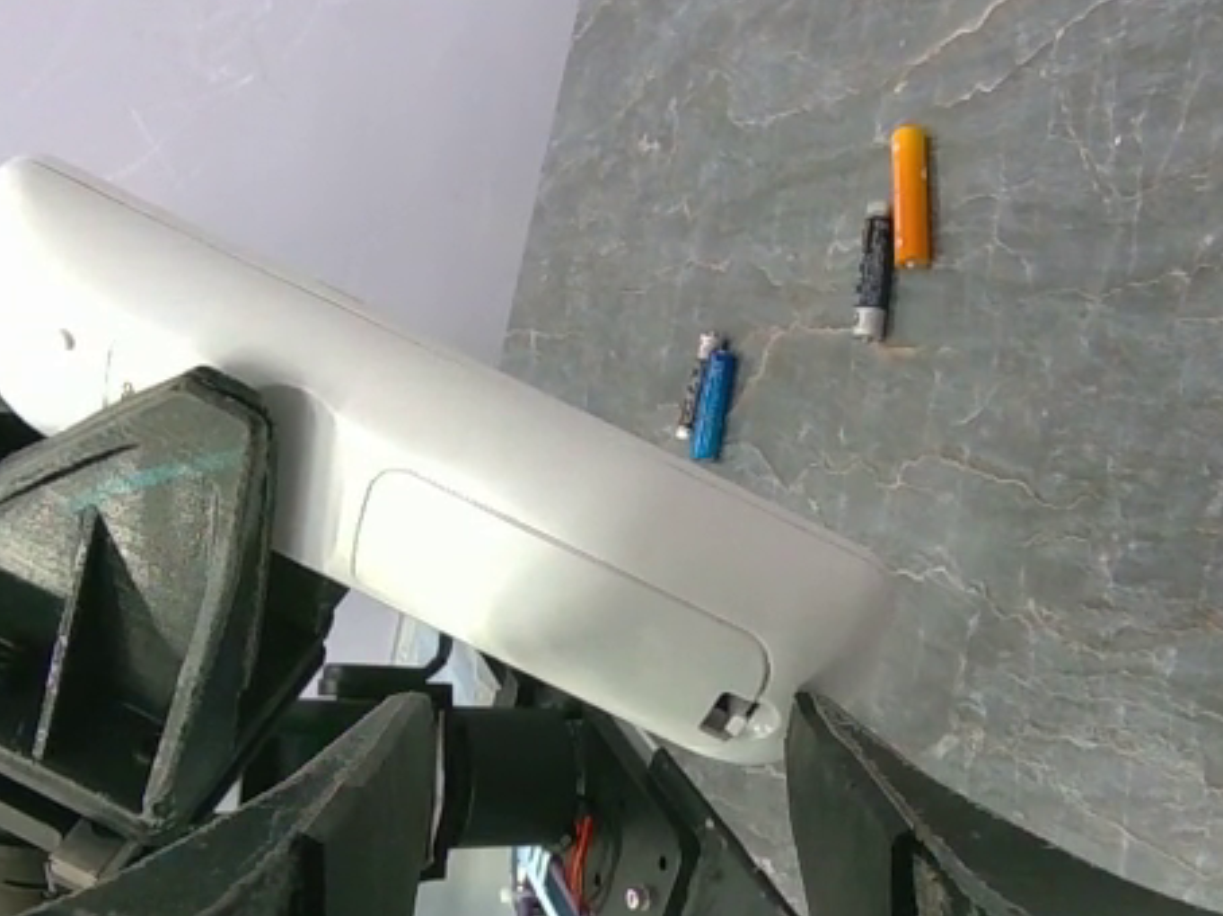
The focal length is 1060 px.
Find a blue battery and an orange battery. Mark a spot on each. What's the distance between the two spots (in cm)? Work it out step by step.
Blue battery: pixel (723, 365), depth ≈ 40.5 cm
Orange battery: pixel (909, 157), depth ≈ 31.7 cm
Gap in the image plane ≈ 6.5 cm
Depth gap = 40.5 - 31.7 = 8.8 cm
Total distance = √(gap in the image plane² + depth gap²) = √(6.5² + 8.8²) = 10.9 cm
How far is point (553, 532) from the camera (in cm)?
14.1
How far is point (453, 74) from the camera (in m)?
0.613
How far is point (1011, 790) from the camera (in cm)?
27.7
